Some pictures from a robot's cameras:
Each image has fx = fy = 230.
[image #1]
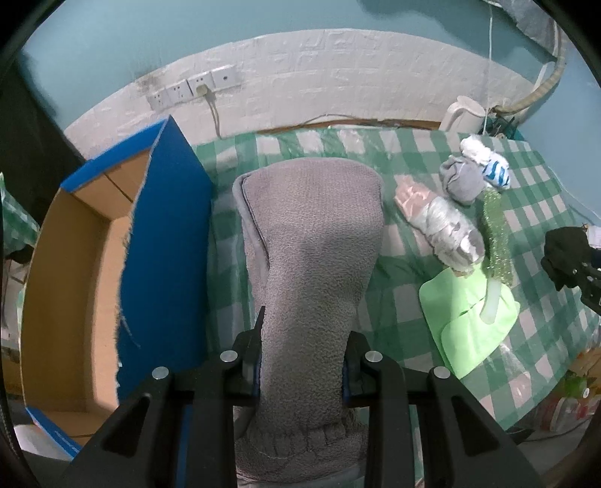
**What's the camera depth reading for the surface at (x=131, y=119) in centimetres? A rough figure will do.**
Depth: 60cm.

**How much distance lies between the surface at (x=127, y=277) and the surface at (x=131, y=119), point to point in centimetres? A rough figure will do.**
The distance is about 91cm.

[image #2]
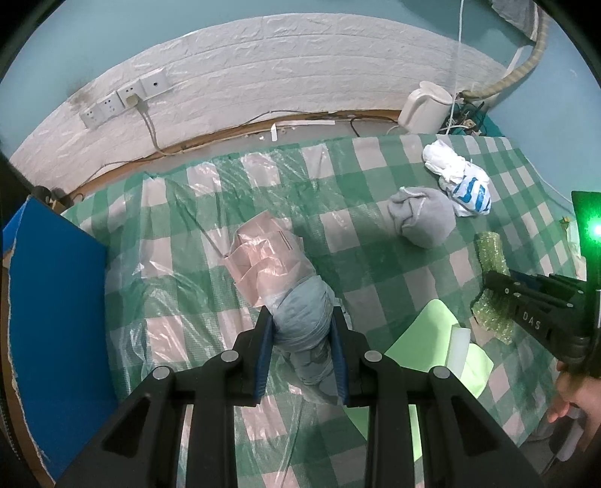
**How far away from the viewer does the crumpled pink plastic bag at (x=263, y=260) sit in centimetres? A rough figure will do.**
I'd say 12cm.

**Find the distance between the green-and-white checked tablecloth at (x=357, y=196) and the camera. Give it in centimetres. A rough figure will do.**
Roughly 20cm from the viewpoint.

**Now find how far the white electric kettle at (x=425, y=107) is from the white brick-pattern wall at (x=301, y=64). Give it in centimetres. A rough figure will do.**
~39cm

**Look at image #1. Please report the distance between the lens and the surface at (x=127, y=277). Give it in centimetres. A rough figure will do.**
I'd say 10cm.

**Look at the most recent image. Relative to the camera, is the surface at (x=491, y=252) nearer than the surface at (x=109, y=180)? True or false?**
true

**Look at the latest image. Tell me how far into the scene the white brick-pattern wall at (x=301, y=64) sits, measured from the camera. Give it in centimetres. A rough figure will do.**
51cm.

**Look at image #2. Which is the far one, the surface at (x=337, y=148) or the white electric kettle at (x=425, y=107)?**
The more distant is the white electric kettle at (x=425, y=107).

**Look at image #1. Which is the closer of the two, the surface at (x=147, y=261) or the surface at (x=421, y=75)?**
Should be the surface at (x=147, y=261).

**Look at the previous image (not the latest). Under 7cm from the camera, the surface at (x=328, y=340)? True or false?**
false

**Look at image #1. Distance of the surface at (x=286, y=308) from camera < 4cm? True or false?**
false

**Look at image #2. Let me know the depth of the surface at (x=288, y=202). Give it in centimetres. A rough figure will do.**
19cm.

